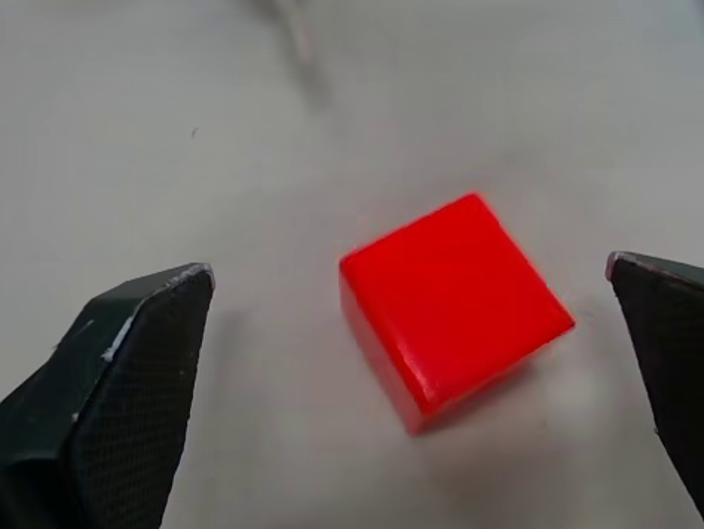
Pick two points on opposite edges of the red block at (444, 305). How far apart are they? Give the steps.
Actual size ~ 3.0 cm
Edge pixels: (396, 232), (494, 380)
Size in pixels = sqrt((494 - 396)**2 + (380 - 232)**2) = 178 px
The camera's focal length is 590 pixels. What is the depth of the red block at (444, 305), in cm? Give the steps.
Depth = focal length * actual size / size in pixels = 590 * 3.0 / 178 = 9.9 cm
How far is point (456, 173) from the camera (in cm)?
13.3
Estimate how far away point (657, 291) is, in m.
0.086
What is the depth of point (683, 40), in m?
0.152
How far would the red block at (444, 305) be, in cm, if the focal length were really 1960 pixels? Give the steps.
Depth = focal length * actual size / size in pixels = 1960 * 3.0 / 178 = 33.0 cm
